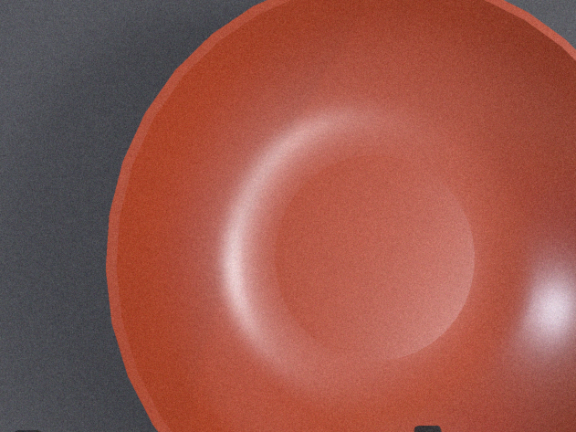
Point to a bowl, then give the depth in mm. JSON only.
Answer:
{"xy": [387, 229], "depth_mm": 250}

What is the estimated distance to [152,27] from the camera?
24.9cm

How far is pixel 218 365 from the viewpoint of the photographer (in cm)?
22.6

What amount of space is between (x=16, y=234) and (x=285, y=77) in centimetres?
10.9

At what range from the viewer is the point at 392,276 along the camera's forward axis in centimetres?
24.9

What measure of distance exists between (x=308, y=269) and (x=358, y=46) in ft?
0.272

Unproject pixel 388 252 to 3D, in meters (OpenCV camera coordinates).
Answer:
(0.038, 0.014, 0.249)

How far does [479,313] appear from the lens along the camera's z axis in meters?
0.251

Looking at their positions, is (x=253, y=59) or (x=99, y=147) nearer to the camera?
(x=253, y=59)

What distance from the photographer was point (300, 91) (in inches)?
9.39

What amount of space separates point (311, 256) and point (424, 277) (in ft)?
0.146

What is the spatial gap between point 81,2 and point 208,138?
0.074 meters

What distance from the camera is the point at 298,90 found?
0.238 metres

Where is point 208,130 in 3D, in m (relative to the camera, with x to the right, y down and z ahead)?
(-0.027, -0.029, 0.225)

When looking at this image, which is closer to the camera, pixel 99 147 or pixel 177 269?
pixel 177 269

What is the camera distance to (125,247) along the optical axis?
0.665ft

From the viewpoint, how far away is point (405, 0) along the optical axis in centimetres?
22.2
